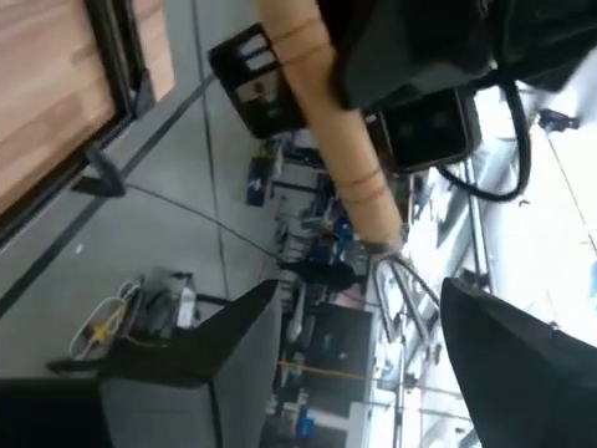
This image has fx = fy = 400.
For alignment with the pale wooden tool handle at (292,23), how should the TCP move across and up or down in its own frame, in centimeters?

2.0 left, then 7.0 up

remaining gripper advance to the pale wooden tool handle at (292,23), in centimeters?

3.3

